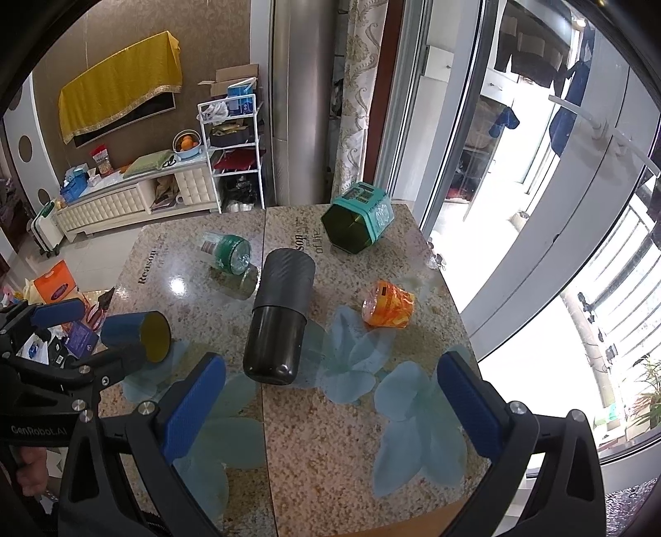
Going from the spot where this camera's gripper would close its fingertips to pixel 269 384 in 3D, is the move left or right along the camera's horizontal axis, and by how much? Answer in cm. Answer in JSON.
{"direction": "left", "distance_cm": 8.4}

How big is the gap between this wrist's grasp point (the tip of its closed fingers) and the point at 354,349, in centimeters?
23.2

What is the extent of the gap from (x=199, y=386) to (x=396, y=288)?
299 millimetres

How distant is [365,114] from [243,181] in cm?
88.2

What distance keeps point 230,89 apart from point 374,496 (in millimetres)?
1611

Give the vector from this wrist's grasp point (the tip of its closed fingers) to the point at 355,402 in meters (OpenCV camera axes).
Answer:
(0.028, 0.123, 0.174)

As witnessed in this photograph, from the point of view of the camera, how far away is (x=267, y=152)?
1423mm

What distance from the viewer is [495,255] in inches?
63.75

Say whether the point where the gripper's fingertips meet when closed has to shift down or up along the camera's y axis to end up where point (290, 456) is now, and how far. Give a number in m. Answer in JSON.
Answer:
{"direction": "down", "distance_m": 0.179}

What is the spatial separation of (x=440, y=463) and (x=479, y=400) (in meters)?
0.282

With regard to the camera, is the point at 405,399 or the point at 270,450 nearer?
the point at 270,450

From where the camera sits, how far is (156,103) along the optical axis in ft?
3.556

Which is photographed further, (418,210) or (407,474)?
(418,210)

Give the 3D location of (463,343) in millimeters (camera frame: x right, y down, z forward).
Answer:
(212, 102, 363)

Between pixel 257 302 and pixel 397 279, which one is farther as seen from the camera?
pixel 397 279

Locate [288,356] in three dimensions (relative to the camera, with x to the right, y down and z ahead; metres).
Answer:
(-0.052, 0.088, 0.283)

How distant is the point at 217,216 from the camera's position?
512mm

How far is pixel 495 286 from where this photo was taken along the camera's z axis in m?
0.599

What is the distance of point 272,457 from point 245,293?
0.255 meters

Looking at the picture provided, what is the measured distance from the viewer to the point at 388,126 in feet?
3.928

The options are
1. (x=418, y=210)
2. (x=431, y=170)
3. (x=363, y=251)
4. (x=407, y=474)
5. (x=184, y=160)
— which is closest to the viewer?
(x=407, y=474)

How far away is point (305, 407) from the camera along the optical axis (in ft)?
0.972

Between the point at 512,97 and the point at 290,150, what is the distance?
145.6 cm

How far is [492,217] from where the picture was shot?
190.8cm

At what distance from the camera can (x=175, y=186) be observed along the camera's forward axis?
1589 millimetres

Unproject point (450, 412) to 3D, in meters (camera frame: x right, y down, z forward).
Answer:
(0.165, 0.185, 0.295)

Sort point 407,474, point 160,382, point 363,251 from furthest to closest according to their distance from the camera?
point 363,251, point 160,382, point 407,474
